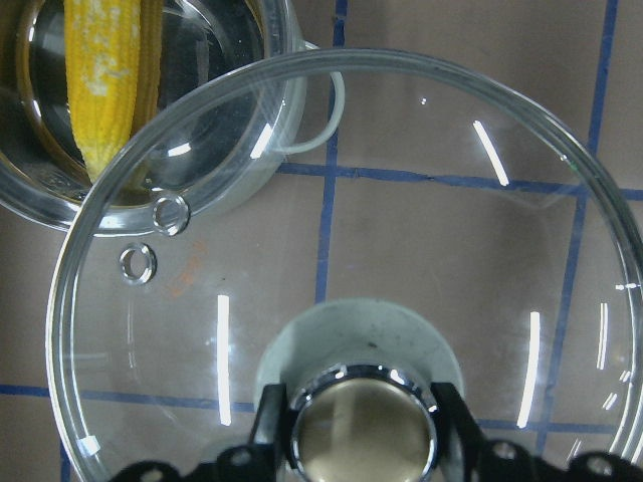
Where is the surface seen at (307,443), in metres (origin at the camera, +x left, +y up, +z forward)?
(0.004, -0.055, 0.127)

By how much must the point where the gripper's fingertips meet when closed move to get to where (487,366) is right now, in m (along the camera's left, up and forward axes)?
(-0.145, -0.060, 0.285)

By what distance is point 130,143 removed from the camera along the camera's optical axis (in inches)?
7.03

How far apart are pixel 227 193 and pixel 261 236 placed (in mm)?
141

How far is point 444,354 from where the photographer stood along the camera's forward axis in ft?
0.50

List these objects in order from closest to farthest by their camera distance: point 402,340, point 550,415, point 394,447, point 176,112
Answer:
point 394,447, point 402,340, point 176,112, point 550,415

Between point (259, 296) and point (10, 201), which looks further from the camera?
point (259, 296)

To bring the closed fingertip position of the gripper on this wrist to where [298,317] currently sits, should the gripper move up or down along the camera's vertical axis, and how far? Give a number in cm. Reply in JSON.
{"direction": "up", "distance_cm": 3.3}

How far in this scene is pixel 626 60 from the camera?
405 mm

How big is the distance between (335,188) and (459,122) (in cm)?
12.4

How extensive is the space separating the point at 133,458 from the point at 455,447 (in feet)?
1.19

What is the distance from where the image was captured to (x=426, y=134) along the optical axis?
0.41 meters

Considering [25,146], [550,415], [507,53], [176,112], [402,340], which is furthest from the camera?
[550,415]

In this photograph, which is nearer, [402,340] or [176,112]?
[402,340]

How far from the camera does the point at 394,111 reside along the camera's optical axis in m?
0.41

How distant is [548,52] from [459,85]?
28.6 centimetres

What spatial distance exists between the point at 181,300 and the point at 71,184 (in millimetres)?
122

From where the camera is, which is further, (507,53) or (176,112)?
(507,53)

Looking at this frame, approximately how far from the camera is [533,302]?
0.44m

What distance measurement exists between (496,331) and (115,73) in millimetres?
387

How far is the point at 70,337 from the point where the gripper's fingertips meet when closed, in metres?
0.12

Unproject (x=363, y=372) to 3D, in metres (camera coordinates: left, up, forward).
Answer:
(-0.011, -0.036, 0.131)

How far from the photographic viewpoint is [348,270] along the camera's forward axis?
1.418 ft

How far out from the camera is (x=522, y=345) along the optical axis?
44.3 cm

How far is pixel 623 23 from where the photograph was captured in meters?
0.40

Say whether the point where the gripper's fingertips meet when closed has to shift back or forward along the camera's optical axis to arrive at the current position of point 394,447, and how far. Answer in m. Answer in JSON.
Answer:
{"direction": "back", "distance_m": 0.033}

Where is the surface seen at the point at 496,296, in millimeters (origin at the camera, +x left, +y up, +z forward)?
(-163, -51, 436)
